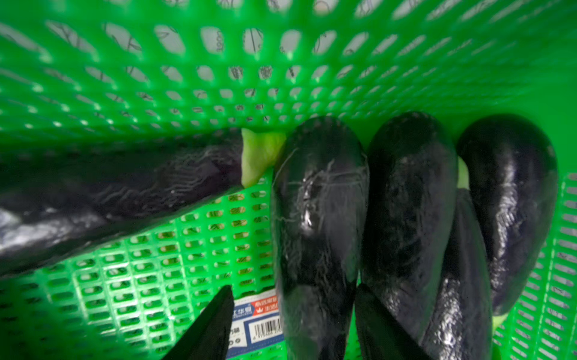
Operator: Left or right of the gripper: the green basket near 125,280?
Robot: Left.
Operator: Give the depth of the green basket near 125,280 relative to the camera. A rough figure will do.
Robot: 0.10 m.
